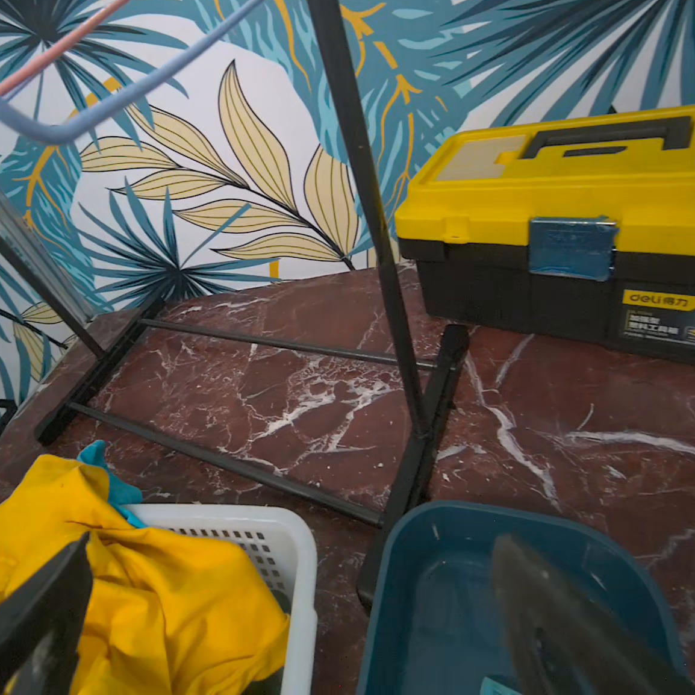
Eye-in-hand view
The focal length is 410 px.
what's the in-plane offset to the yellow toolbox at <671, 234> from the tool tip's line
0.298m right and 0.007m up.

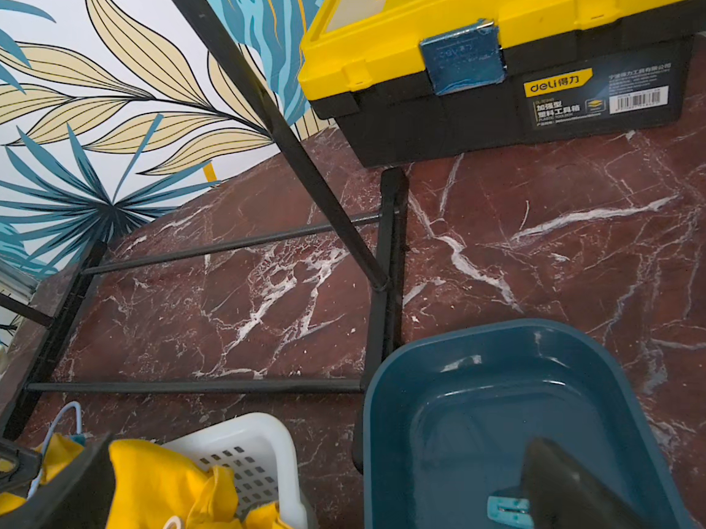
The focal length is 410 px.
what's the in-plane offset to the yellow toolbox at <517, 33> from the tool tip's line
0.165m right and 0.068m up.

